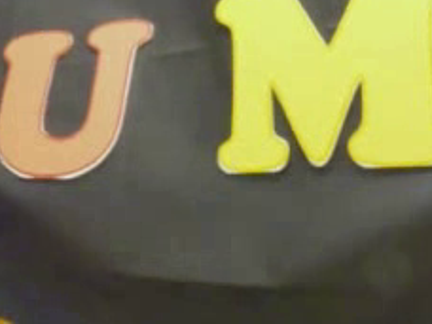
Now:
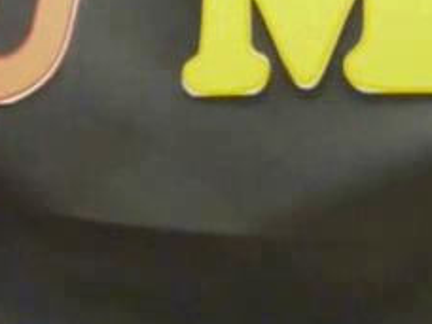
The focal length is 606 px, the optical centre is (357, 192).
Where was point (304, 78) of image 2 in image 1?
[316, 158]
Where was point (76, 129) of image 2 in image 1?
[129, 201]
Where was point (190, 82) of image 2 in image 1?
[224, 162]
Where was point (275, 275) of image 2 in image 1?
[298, 319]
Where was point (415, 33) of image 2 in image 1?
[404, 118]
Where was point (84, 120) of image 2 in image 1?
[135, 193]
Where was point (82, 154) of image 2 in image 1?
[135, 221]
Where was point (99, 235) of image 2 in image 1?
[150, 288]
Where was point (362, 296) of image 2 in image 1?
out of view
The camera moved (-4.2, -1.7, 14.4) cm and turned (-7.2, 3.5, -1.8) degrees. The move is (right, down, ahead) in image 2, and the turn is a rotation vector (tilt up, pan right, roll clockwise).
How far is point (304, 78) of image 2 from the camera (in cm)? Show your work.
Match in image 1: (316, 158)
Lens distortion: too large to triangulate
Depth by eye: about 64.2 cm
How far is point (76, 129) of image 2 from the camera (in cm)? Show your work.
Match in image 1: (129, 201)
Lens distortion: too large to triangulate
Depth by eye: about 70.6 cm
